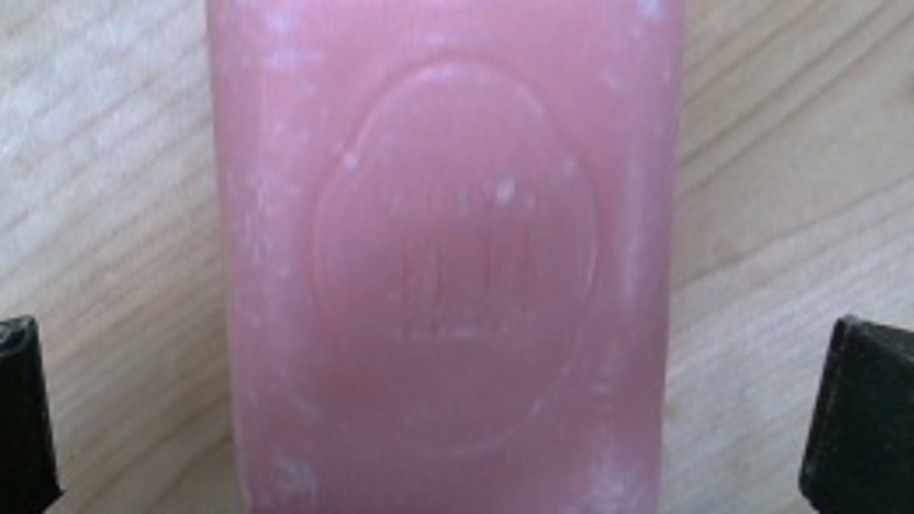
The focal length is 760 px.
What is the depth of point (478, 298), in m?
0.08
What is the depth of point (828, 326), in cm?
11.5
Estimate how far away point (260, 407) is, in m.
0.09
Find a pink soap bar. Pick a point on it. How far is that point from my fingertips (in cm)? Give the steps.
Where the fingertips would meet: at (414, 346), depth ≈ 11.2 cm
Pink soap bar: at (446, 236), depth ≈ 8.3 cm
Forward = object depth - fingertip depth = 8.3 - 11.2 = -2.9 cm
Right of the fingertips ≈ 0.1 cm
Down from the fingertips ≈ -1.2 cm
Total distance = √(forward² + right² + down²) = √((-2.9)² + 0.1² + (-1.2)²) = 3.1 cm
